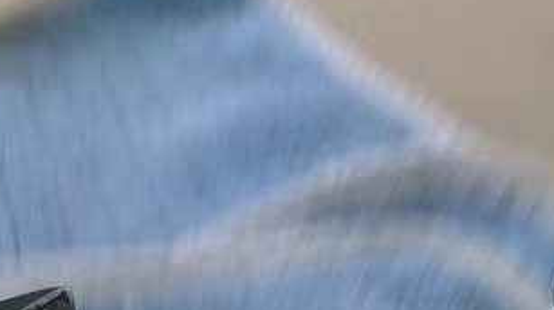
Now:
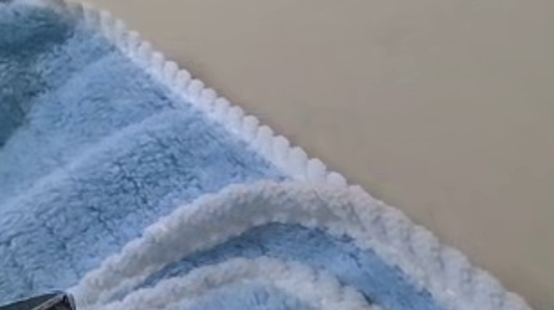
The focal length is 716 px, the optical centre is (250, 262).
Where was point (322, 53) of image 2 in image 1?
[472, 46]
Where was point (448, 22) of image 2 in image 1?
out of view
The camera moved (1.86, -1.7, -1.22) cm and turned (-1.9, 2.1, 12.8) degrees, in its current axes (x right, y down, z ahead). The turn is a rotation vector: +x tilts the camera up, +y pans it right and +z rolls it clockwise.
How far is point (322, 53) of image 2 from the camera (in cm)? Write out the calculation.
Same point in image 1: (472, 46)
Lens distortion: small
With the camera's turn undone = (472, 46) rotated by (1.9, -2.1, -12.8) degrees = (390, -19)
Parallax in y = -19 - 53 = -72 px
Pixels from centre = -19 - 262 = -281 px
Depth = (focal length * move down - pixels from centre * move ahead) / parallax = (716 * (-1.7) - (-281) * (-1.22)) / (-72) = (-1217.2 - 342.82) / (-72) = -1560.02 / (-72) = 21.7 cm
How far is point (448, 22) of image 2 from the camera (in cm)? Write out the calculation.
Same point in image 1: out of view, so can't triangulate
Depth: about 20.1 cm
